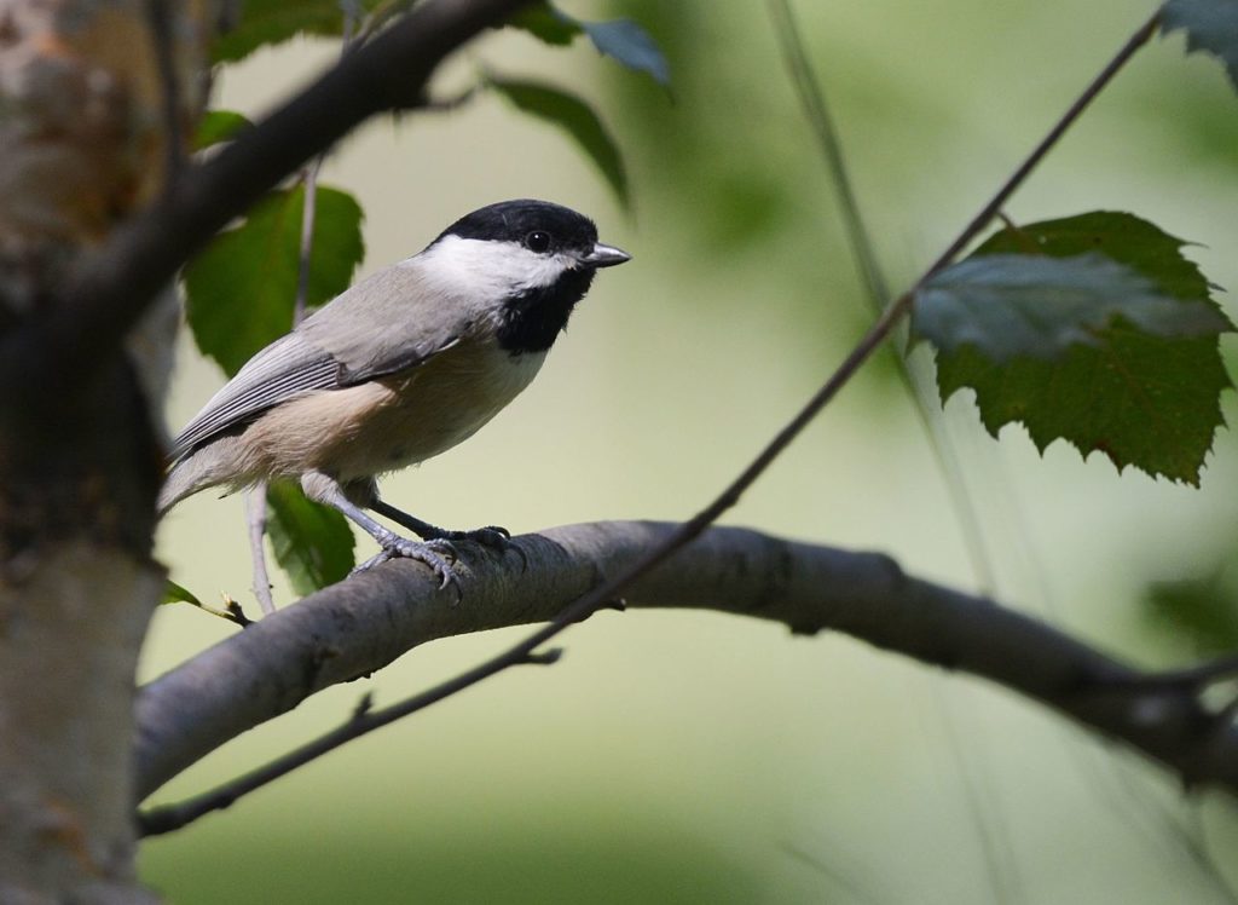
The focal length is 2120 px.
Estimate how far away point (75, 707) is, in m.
0.181
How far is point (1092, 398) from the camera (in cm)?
23.5
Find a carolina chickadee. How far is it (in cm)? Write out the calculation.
Location: (400, 370)
Endpoints: (162, 512), (597, 234)
Apparent size = sqrt((597 - 162)^2 + (512 - 234)^2) = 516 px
Actual size ≈ 8.3 cm
Distance = focal length * actual size / apparent size = 2120 * 8.3 / 516 = 34.1 cm
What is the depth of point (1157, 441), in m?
0.235
